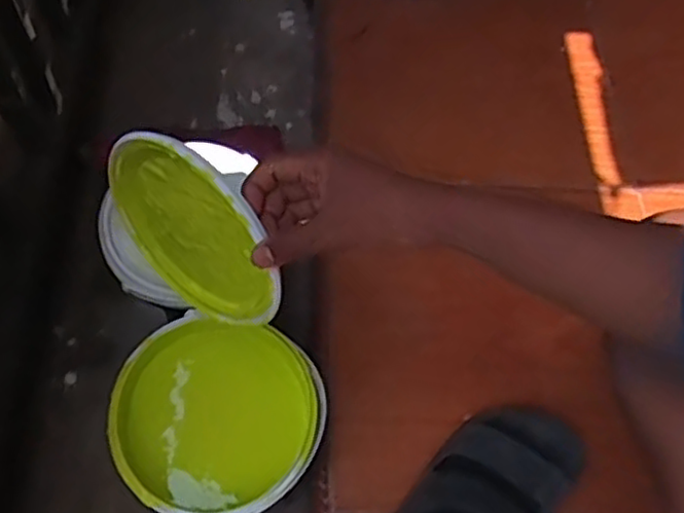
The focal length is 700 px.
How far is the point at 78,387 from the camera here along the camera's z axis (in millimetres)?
822

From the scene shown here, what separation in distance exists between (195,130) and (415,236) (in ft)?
2.02

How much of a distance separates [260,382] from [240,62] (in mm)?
600

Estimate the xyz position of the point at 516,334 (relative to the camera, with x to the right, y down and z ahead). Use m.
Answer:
(0.195, 0.087, 0.822)

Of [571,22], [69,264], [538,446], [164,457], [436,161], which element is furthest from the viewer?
[571,22]

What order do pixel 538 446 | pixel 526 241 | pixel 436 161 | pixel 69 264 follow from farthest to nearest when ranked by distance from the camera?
pixel 436 161, pixel 69 264, pixel 538 446, pixel 526 241

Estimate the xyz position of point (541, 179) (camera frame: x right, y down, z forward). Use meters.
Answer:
(0.273, -0.108, 0.988)

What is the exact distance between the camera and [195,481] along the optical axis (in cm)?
62.4

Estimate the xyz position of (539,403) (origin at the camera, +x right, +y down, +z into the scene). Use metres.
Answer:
(0.211, 0.157, 0.796)

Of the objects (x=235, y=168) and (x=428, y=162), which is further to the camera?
(x=428, y=162)

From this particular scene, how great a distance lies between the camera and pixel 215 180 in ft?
1.55

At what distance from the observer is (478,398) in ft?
2.65

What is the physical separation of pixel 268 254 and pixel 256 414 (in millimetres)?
245

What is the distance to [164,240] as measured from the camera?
0.59 metres

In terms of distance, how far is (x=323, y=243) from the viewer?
475mm

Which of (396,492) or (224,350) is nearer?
(224,350)

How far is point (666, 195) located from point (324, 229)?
0.64 meters

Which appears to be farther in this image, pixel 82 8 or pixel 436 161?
pixel 436 161

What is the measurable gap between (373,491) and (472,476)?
112 mm

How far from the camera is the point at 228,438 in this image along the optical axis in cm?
65.2

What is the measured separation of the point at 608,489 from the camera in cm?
76.2

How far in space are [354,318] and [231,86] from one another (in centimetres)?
45.9

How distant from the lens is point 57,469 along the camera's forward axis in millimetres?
762
